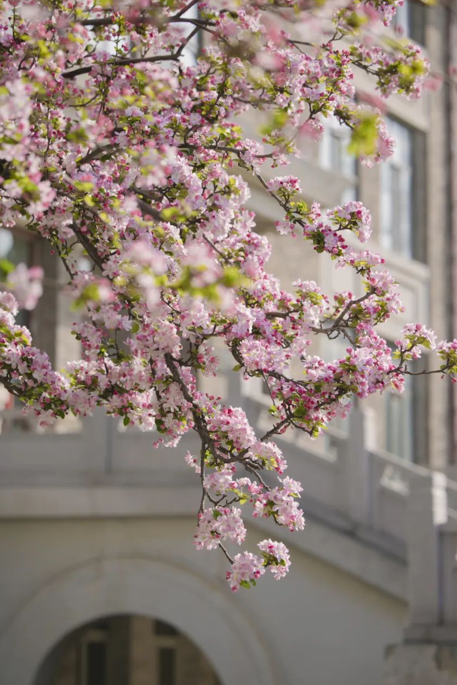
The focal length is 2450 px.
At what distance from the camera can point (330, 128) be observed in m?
34.5

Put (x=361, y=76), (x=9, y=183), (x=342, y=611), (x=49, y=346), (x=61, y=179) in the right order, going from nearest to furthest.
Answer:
(x=9, y=183)
(x=61, y=179)
(x=342, y=611)
(x=49, y=346)
(x=361, y=76)

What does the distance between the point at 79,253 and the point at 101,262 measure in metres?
14.8

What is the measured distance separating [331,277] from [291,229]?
19.8 metres

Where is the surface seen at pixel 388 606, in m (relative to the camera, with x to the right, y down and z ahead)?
(1.54, 2.55, 23.65)

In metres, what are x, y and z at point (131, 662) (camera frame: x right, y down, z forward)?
(-1.25, 4.13, 31.61)

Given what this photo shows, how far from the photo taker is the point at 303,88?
13.7m

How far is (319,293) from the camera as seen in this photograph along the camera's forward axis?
1388 cm

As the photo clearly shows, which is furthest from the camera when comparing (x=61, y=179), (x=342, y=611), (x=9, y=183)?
(x=342, y=611)

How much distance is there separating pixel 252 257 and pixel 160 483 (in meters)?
11.4

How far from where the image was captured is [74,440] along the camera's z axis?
84.8 ft

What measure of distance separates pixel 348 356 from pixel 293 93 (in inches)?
58.8

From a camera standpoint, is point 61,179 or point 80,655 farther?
point 80,655

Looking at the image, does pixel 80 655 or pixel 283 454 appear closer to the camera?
pixel 283 454

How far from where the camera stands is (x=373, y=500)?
24.4 meters

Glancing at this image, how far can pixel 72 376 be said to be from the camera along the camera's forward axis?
14357mm

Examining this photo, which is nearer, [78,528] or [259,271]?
[259,271]

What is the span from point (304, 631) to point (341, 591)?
0.55 meters

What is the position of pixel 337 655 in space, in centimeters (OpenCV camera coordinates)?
(106, 304, 2382)

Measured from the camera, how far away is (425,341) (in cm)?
1368

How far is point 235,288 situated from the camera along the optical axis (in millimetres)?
13815

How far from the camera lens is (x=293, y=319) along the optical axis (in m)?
13.9

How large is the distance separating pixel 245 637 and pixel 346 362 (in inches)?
439
